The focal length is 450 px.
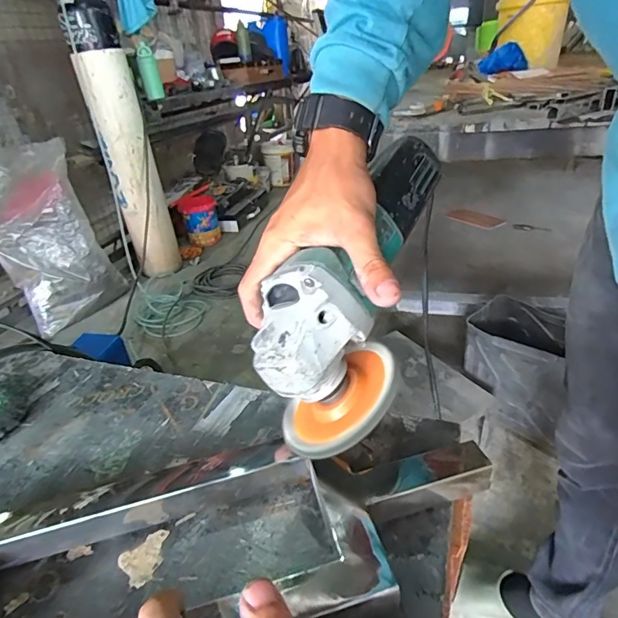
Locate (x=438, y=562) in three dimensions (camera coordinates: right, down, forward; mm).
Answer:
(78, 153, 269)

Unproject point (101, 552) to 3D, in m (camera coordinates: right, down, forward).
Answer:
(-0.138, 0.162, 0.297)

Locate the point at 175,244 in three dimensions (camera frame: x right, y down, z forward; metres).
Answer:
(-0.738, -0.357, 2.470)

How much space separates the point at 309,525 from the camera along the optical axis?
0.981 ft

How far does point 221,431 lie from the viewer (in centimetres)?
38.1

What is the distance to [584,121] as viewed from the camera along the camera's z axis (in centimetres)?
104.4

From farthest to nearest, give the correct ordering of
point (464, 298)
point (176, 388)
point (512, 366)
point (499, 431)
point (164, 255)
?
point (164, 255)
point (464, 298)
point (499, 431)
point (512, 366)
point (176, 388)

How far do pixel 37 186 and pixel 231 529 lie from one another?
6.920ft

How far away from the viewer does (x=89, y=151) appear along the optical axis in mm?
2075

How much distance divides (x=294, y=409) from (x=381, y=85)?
0.816ft

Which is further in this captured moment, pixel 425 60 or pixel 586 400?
pixel 586 400

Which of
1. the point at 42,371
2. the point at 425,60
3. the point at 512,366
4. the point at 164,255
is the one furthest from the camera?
the point at 164,255

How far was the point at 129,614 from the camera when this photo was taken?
264 millimetres

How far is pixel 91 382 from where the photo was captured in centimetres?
45.4

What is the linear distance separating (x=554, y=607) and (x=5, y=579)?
0.821 meters

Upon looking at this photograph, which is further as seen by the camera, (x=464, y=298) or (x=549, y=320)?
(x=464, y=298)

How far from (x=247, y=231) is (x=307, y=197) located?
2.676 metres

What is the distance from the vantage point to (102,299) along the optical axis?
7.046 ft

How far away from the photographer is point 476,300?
4.513ft

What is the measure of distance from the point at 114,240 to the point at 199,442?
2525 mm

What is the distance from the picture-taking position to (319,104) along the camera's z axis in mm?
318

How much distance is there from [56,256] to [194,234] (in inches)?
34.48

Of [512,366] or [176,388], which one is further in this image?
[512,366]
